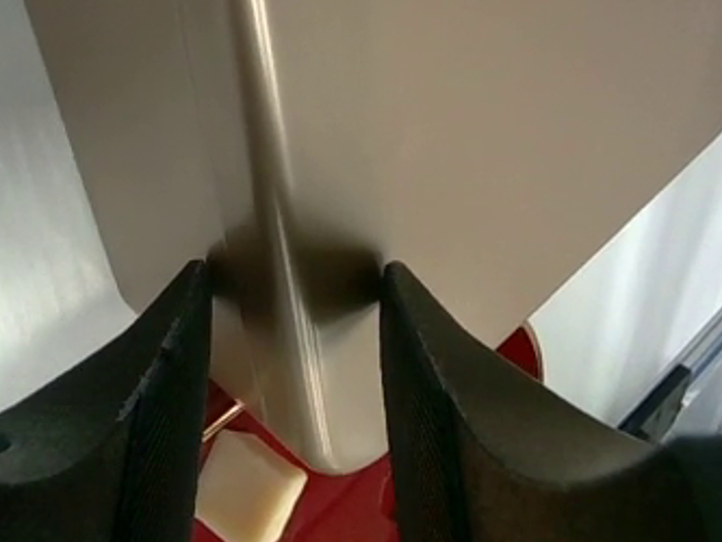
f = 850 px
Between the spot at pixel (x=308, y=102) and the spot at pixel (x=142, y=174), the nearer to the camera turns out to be the spot at pixel (x=308, y=102).
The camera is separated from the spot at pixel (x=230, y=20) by 100 millimetres.
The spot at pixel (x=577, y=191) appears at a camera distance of 191 millimetres.
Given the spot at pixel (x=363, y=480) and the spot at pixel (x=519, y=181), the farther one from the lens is the spot at pixel (x=363, y=480).
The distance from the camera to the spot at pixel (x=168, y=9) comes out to 108 millimetres.
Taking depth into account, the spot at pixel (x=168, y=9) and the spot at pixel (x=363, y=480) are 263 millimetres apart.
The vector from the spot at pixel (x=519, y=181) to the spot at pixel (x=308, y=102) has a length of 67 millimetres.
